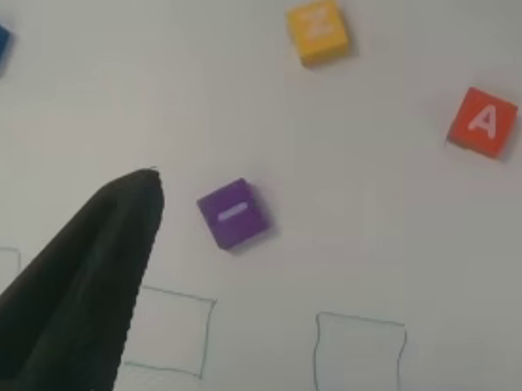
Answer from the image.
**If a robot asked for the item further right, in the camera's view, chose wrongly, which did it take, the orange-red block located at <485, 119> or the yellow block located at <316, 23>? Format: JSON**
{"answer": "the yellow block"}

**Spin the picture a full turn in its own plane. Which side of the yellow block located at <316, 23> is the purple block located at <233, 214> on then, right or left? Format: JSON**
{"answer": "left"}

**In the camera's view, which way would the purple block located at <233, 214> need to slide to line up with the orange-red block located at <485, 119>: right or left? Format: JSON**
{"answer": "right"}

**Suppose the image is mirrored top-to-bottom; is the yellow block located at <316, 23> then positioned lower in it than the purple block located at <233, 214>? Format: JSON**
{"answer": "yes"}

